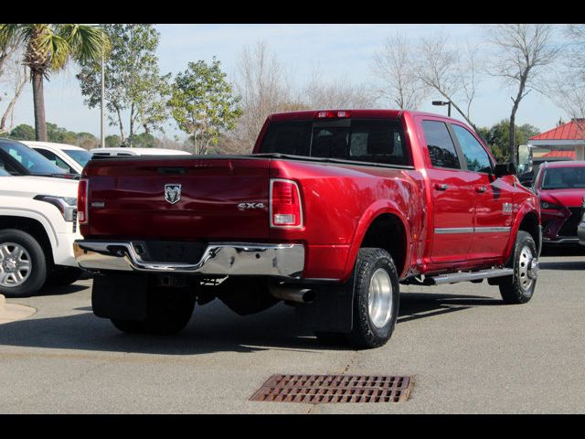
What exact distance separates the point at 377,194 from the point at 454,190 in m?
1.77

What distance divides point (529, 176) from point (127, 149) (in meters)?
10.7

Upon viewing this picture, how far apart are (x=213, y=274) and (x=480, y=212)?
12.0 feet

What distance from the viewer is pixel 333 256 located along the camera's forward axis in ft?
25.2

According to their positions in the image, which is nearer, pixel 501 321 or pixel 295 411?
pixel 295 411

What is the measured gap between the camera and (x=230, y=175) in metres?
7.58

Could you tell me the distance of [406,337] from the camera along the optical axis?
895cm

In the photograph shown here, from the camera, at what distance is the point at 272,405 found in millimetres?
6262

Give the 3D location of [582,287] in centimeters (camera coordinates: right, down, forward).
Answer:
(372, 87, 1281)

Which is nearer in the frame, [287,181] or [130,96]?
[287,181]

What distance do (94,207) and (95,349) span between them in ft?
3.89

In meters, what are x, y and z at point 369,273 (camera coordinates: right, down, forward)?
(0.62, 0.44, 8.06)

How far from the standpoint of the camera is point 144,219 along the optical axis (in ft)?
26.3

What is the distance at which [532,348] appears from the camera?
824 centimetres

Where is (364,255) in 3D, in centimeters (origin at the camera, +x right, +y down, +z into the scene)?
(59, 29, 816)

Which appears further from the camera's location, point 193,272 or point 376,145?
point 376,145

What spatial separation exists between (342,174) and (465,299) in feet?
14.9

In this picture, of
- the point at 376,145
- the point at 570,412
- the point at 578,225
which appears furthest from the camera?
the point at 578,225

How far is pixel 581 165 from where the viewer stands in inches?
769

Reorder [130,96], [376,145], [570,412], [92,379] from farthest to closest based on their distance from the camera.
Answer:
[130,96] > [376,145] > [92,379] > [570,412]

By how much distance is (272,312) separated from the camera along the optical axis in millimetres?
10883

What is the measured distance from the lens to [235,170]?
756 centimetres

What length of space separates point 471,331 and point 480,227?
1459 mm
